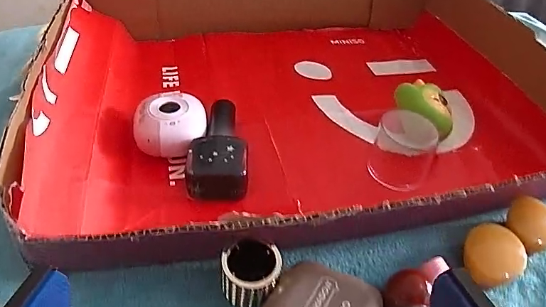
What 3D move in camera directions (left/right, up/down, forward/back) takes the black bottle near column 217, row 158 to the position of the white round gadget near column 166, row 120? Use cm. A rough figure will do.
3 left, 2 up, 2 forward
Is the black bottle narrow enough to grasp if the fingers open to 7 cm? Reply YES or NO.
YES
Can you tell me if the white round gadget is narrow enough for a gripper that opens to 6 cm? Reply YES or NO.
YES
